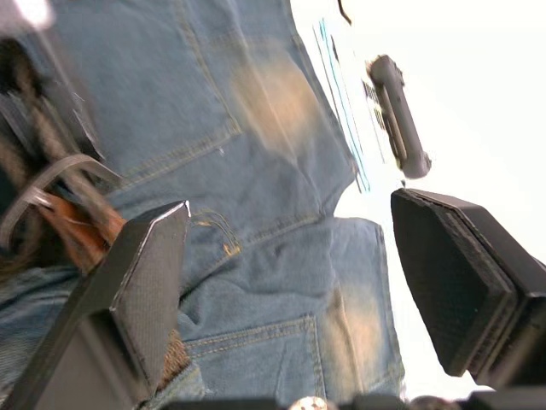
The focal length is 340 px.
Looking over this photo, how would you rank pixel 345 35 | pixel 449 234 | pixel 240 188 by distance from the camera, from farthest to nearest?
pixel 345 35
pixel 240 188
pixel 449 234

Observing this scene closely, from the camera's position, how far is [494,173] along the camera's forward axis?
577 mm

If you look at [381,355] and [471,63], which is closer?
[381,355]

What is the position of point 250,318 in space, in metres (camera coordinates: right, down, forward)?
(-0.016, 0.080, 0.233)

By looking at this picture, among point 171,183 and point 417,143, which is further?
point 417,143

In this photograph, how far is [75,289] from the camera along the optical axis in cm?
6.5

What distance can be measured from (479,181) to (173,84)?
21.93 inches

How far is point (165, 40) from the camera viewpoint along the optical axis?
0.26m

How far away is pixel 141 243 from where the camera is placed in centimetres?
7.2

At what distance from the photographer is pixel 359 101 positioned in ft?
1.74

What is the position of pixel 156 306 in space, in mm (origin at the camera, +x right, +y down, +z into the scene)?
(-27, 24, 78)

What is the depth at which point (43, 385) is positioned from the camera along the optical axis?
0.05 m

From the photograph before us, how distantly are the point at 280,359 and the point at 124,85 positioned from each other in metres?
0.22

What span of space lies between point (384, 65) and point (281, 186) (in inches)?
14.57

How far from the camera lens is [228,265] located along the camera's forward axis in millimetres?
231

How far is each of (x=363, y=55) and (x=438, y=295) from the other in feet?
1.87

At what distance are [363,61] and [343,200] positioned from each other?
0.27m

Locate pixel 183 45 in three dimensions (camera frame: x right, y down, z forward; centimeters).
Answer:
(-7.2, -12.6, 26.9)

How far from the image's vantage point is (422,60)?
65.5 cm

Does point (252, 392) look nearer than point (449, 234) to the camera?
No

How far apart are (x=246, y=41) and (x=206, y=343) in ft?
0.94

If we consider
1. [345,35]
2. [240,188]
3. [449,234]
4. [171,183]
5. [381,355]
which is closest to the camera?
[449,234]

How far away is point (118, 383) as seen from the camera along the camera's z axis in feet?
0.22
